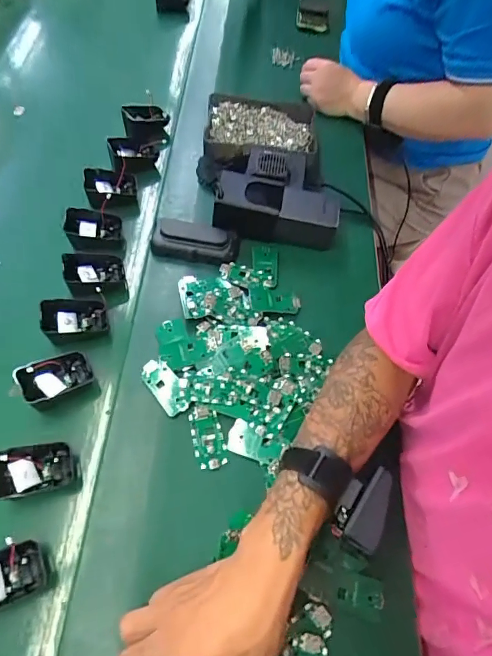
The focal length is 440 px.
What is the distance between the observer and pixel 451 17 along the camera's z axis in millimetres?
578

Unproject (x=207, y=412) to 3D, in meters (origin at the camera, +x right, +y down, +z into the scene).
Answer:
(-0.039, 0.087, 0.455)

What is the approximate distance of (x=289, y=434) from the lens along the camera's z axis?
1.439 ft

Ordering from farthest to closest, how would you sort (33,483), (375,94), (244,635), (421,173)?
(421,173) → (375,94) → (33,483) → (244,635)

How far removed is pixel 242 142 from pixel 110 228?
232 mm

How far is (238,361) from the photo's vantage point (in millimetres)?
473

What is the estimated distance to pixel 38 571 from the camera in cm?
38.3

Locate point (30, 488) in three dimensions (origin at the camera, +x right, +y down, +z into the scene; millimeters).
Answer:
(-197, 147, 405)

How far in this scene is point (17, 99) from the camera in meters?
1.34

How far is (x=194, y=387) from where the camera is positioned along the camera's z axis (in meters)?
0.46

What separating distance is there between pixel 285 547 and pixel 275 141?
537mm

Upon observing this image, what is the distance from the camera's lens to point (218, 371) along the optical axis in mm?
473

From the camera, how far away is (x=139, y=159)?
62.4cm

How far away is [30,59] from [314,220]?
1.04 meters

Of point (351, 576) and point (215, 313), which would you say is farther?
point (215, 313)

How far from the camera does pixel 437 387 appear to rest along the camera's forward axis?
1.118 feet

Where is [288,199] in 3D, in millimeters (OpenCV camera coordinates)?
(54, -163, 564)

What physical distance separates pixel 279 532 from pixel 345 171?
0.52m

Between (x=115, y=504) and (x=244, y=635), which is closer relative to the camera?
(x=244, y=635)

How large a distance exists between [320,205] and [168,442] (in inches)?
13.56

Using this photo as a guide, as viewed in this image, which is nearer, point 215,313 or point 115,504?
point 115,504

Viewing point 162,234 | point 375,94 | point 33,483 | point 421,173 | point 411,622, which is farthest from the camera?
point 421,173

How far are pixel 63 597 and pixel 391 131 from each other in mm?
776
